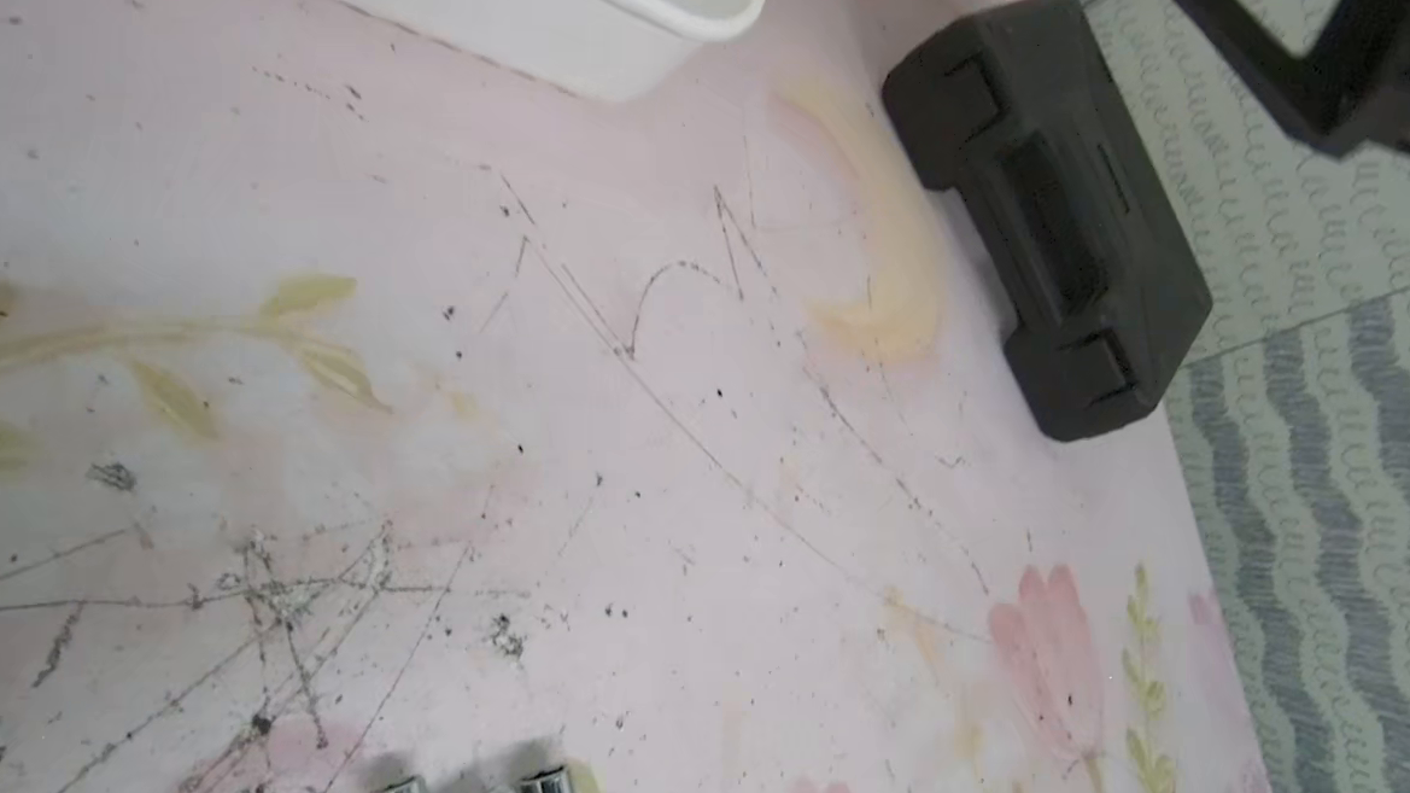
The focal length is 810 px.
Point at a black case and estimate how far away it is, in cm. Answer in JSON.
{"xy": [1005, 99], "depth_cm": 42.3}
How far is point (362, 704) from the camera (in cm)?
21.7
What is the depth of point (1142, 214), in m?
0.498
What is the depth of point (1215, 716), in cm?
53.6
